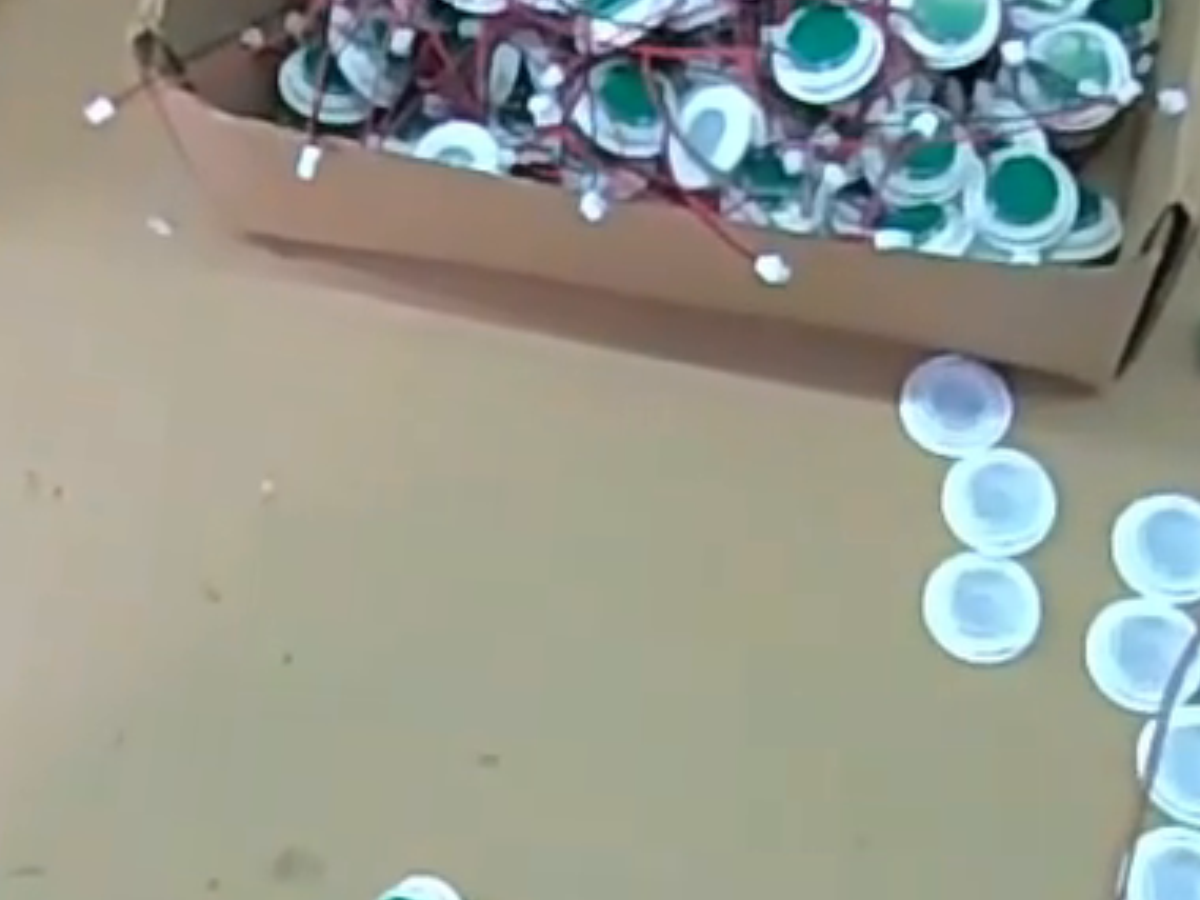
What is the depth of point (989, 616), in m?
0.39
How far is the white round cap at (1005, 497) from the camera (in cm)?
39.6
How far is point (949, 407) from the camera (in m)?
0.40
